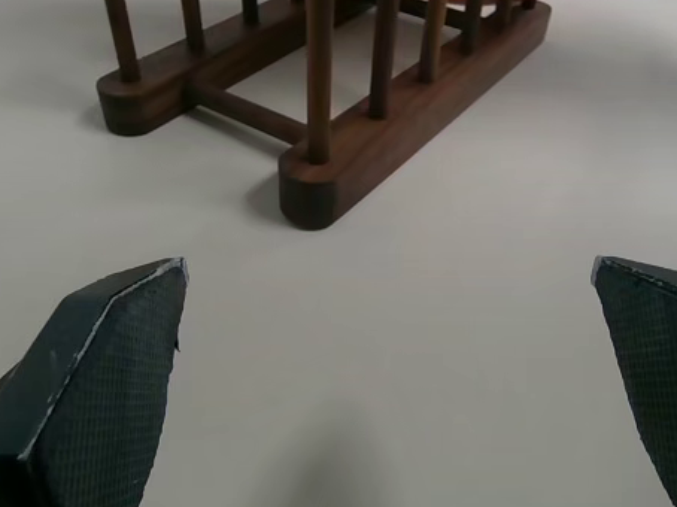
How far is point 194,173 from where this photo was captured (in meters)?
0.23

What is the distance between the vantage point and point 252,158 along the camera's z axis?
0.776 ft

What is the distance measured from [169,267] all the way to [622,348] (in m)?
0.07

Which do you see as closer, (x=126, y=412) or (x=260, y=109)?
(x=126, y=412)

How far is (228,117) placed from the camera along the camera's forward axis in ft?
0.81

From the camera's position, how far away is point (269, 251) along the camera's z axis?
0.20 m

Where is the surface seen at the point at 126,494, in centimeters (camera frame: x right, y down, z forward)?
(-2.7, 3.0, 7.6)

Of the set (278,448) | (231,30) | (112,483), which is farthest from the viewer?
(231,30)

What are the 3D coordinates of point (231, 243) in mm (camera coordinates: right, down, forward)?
(-36, -3, 201)

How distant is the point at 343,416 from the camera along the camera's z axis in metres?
0.15

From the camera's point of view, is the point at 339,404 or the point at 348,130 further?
the point at 348,130

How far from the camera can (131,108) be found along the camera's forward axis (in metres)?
0.24

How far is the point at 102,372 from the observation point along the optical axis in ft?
0.23

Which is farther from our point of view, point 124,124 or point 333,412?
point 124,124

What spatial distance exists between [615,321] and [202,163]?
0.17 m

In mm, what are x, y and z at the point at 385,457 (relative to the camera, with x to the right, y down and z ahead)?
(11, 48, 143)

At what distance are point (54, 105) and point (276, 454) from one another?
199mm

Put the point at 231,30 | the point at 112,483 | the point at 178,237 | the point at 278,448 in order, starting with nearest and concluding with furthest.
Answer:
1. the point at 112,483
2. the point at 278,448
3. the point at 178,237
4. the point at 231,30

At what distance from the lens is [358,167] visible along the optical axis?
0.21 meters

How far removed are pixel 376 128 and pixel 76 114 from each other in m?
0.13

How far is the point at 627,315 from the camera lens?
94 mm

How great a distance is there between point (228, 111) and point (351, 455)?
0.16m

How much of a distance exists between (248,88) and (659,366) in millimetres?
236
